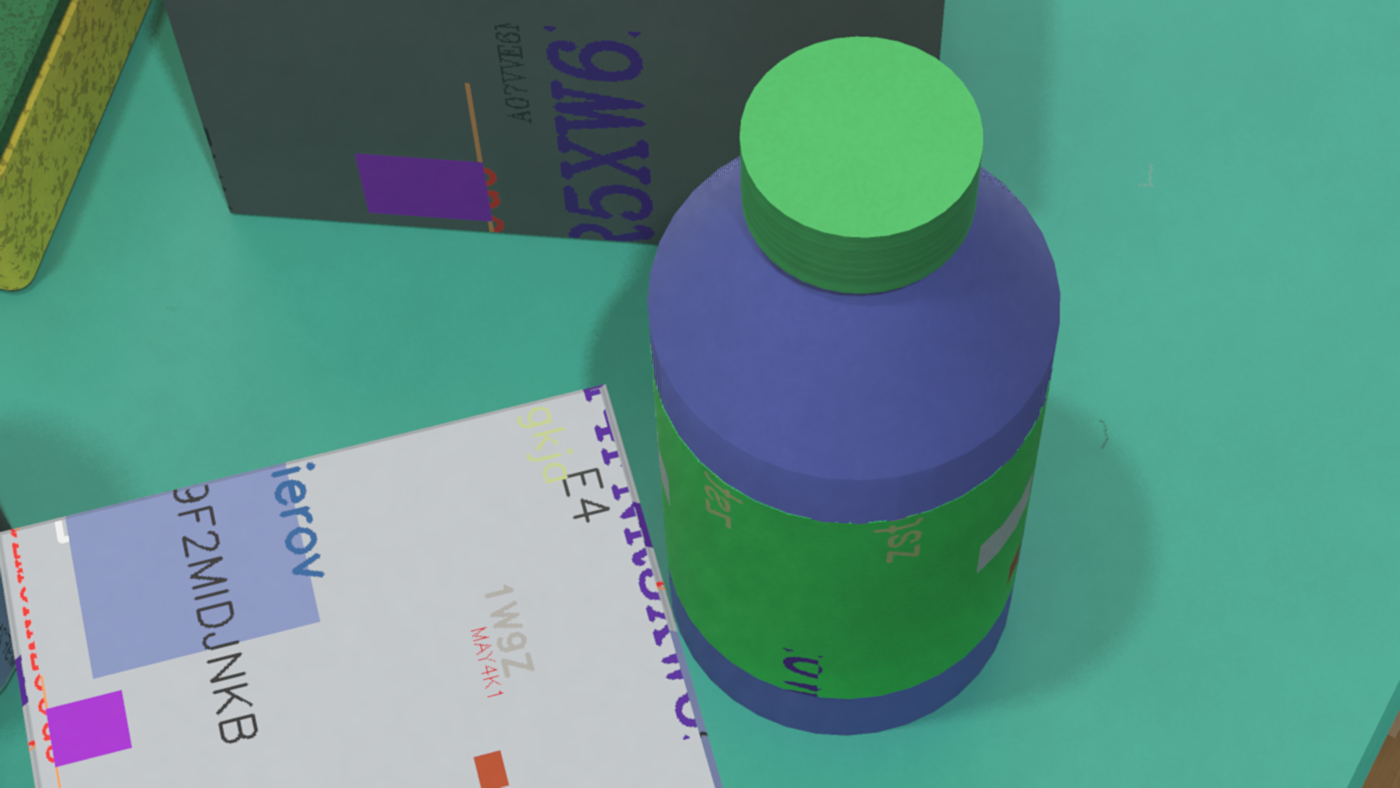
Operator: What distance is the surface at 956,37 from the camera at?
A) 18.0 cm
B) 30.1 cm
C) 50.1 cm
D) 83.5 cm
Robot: C
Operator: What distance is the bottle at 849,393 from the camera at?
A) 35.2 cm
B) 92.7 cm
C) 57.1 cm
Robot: A
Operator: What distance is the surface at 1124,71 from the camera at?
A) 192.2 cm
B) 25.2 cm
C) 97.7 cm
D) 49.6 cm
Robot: D
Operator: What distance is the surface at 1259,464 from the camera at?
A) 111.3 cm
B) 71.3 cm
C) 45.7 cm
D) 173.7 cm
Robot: C
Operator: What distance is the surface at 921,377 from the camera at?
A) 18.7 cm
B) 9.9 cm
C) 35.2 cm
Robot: C
